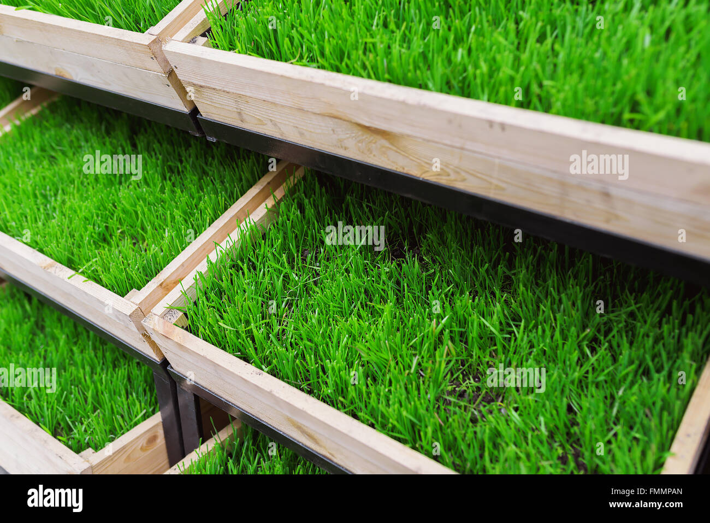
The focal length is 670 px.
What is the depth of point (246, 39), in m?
1.261
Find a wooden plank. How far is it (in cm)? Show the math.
Pixel: (286, 406)
Edges: (143, 322), (452, 472)
Size in the image = sqrt((452 - 143)^2 + (472 - 322)^2) = 343 px
True size ≈ 59.8 cm
Distance from the camera = focal length * true size / size in the image = 670 * 59.8 / 343 = 116.8 cm
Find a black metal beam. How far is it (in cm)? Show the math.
Pixel: (255, 422)
Edges: (167, 371), (349, 472)
Size in the image = sqrt((349 - 167)^2 + (472 - 371)^2) = 208 px
True size ≈ 39.4 cm
Distance from the camera = focal length * true size / size in the image = 670 * 39.4 / 208 = 126.9 cm
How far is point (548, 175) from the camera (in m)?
0.944
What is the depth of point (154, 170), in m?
1.681
